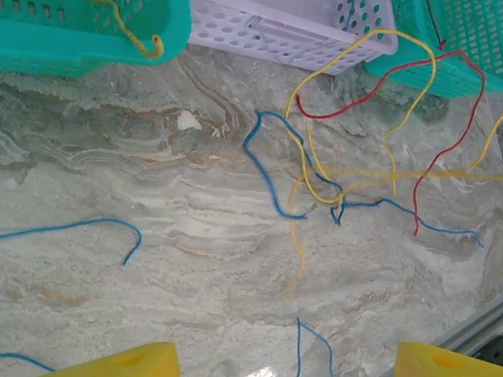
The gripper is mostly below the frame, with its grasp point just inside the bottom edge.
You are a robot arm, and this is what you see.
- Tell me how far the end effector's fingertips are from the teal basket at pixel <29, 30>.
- 18.2 cm
